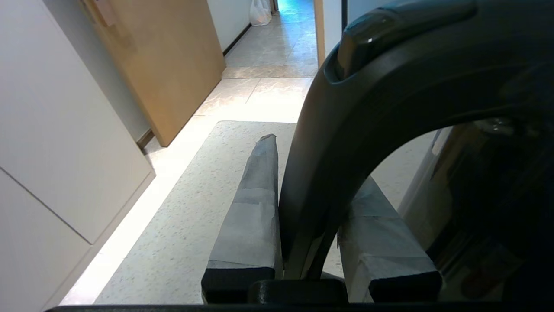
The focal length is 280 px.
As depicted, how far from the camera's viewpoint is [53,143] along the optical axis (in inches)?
46.59

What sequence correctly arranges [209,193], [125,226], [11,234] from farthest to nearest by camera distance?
[125,226] → [11,234] → [209,193]

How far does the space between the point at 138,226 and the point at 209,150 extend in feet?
4.03

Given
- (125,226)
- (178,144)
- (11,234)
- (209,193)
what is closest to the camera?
(209,193)

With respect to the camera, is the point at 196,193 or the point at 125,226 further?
the point at 125,226

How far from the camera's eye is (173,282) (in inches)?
13.74

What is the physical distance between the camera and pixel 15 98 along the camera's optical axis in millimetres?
1045

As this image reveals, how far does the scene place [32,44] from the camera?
1078mm

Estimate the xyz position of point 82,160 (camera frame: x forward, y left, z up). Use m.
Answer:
(1.314, 0.919, -0.004)

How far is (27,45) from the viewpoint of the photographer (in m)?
1.06

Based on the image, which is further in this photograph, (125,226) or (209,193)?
(125,226)

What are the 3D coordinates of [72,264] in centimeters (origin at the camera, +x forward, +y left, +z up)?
(130.0, 95.7, -48.5)

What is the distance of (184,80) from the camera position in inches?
83.93

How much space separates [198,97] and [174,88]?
29.2 cm

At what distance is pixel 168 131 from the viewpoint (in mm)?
2004

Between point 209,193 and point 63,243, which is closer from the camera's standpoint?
point 209,193

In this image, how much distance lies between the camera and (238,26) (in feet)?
10.15

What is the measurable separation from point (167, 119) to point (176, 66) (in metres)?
0.39

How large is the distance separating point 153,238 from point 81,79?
1231mm

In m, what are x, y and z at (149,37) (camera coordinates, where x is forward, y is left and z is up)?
(1.761, 0.810, 0.777)

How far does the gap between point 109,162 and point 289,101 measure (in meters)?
1.27

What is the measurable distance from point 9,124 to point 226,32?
7.218 ft

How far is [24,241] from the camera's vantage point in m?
1.11
